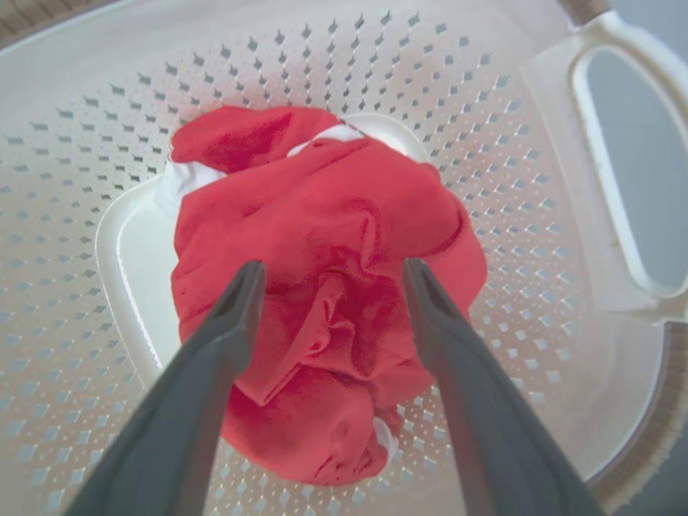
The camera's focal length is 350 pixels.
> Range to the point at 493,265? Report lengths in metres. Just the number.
0.243
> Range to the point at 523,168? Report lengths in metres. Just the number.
0.200
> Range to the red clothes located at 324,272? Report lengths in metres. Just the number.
0.141
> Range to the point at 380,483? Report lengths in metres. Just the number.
0.177
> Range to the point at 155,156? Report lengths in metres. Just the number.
0.219
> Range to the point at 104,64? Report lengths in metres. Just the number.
0.139
